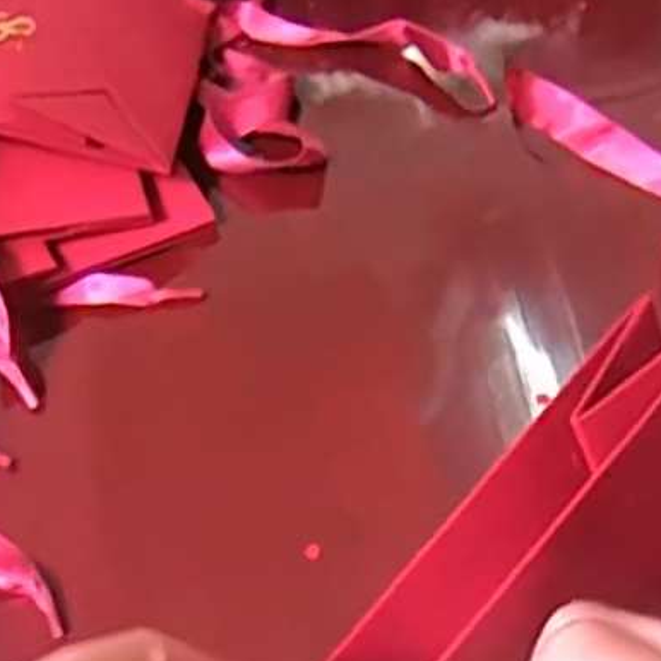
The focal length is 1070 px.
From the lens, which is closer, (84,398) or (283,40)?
(84,398)

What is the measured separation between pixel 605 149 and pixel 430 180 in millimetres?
80

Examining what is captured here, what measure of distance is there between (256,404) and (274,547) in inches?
2.62

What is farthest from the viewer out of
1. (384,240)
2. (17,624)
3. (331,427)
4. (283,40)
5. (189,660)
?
(283,40)

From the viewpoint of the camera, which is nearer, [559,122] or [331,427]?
[331,427]

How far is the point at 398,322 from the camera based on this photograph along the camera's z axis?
42.5cm

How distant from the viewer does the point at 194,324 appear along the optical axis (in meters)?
0.448

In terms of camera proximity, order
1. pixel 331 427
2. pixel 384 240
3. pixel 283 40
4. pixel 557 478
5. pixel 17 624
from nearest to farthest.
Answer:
pixel 557 478 < pixel 17 624 < pixel 331 427 < pixel 384 240 < pixel 283 40

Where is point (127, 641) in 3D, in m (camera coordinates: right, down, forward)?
(-0.029, 0.045, 0.155)

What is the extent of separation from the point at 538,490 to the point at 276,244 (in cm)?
29.7

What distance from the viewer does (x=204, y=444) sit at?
408mm

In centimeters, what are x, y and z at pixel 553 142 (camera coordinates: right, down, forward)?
(10.3, -8.5, 49.2)

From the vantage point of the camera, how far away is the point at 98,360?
443 millimetres

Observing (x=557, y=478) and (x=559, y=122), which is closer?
(x=557, y=478)

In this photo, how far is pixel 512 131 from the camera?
513 millimetres

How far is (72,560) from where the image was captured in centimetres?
37.5

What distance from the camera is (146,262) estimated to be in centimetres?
48.2

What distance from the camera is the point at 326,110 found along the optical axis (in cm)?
55.5

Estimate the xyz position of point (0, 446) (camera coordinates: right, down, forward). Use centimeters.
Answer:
(-12.2, 4.4, 41.6)

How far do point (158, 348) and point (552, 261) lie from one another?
0.163 meters

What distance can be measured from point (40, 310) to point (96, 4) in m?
0.170

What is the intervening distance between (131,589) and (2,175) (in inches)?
8.02

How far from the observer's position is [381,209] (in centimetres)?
47.8
